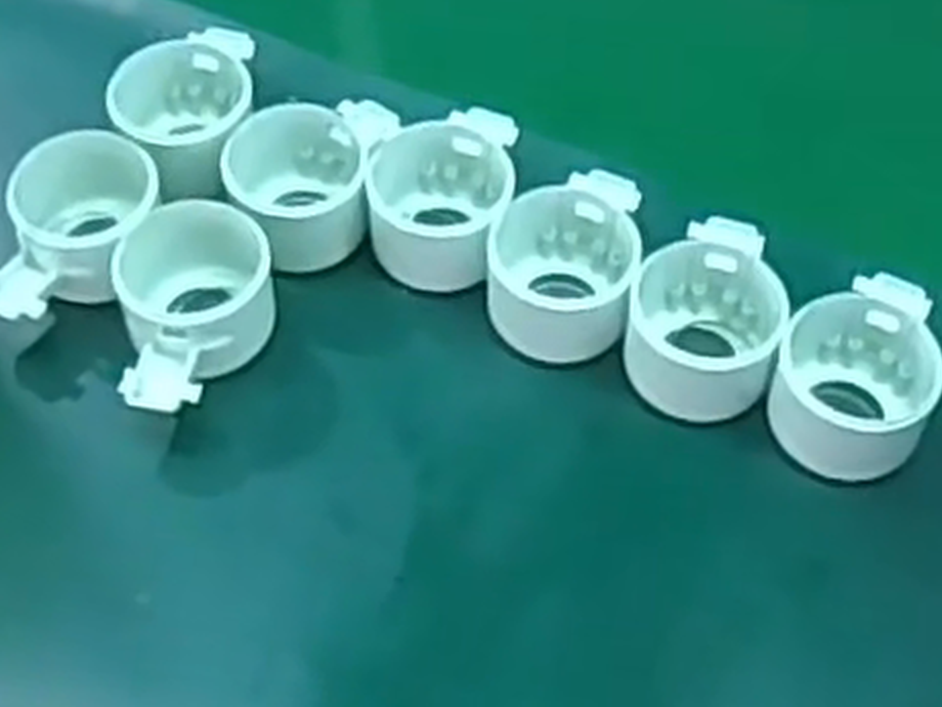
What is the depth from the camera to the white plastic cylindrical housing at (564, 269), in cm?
64.4
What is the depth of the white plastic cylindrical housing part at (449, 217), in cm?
66.4
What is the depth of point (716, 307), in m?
0.609
